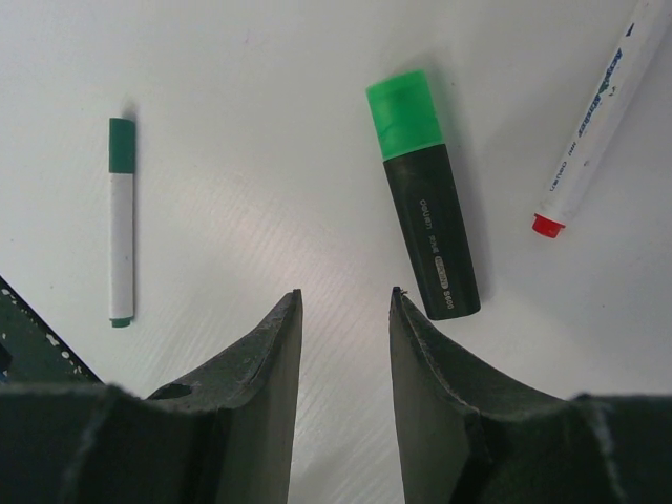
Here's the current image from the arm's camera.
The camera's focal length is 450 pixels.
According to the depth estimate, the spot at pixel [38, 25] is 27.7 centimeters from the camera.
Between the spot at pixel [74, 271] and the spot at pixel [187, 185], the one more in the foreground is the spot at pixel [187, 185].
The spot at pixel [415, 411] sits 8.8 centimeters from the camera.
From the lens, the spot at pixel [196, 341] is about 26.5 centimeters away.
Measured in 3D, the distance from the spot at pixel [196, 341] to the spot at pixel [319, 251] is 9.8 centimeters.
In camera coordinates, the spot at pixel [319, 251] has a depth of 22.5 centimeters.
